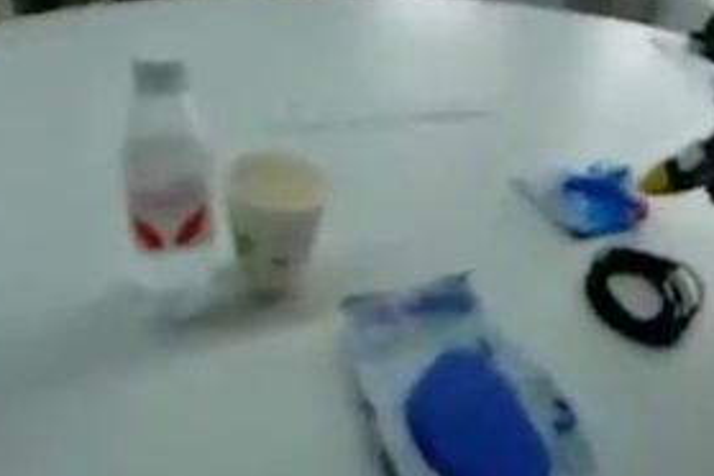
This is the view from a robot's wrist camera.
> If the paper cup had been mistakenly moved to exactly where the bottle seen at (165, 144) is, which way would it need to go back in the image, right or left?
right
> If a scanner bar swept this photo starting at its right side, which would it pass over sooner, the bottle seen at (165, 144) or the paper cup?
the paper cup
